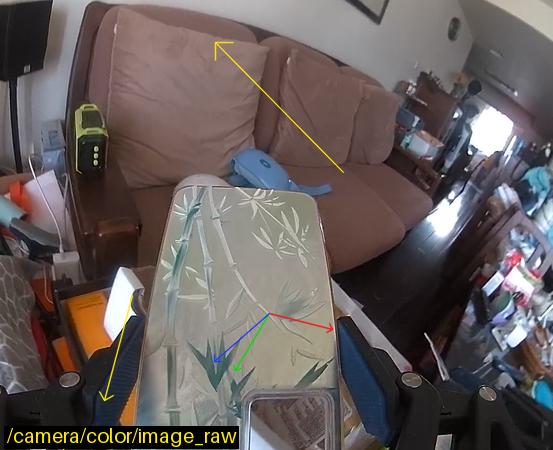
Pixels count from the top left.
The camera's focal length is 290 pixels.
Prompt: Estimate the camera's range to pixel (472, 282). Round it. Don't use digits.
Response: one hundred thirty-five centimetres

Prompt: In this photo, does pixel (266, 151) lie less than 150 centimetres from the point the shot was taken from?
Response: yes

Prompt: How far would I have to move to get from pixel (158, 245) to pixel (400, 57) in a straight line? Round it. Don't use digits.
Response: two hundred thirty-six centimetres

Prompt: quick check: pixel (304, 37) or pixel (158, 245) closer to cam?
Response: pixel (158, 245)

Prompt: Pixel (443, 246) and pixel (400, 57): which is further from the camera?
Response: pixel (443, 246)

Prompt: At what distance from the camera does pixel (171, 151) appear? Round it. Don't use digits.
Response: seventy-four centimetres

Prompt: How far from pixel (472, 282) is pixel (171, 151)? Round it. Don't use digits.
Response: one hundred sixty centimetres

